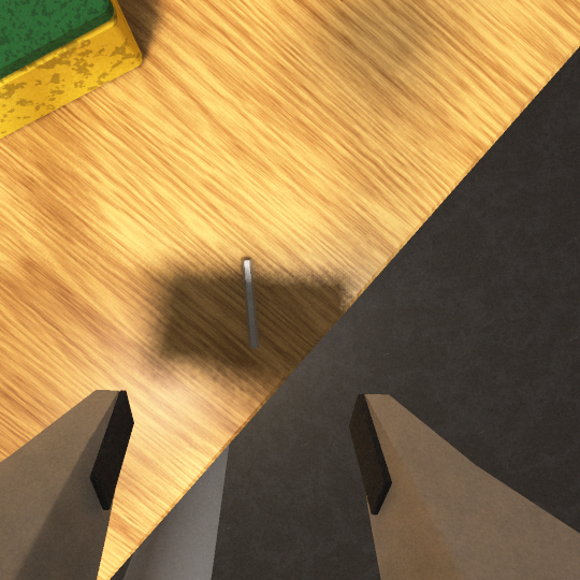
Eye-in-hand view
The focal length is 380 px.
The distance separating the driver bit from the fingertips is 5 centimeters.
In the left-right direction, point 13,68 is displaced from the claw by 7 centimeters to the left.
To be in line with point 330,218, the fingertips should slide 3 centimeters to the right.
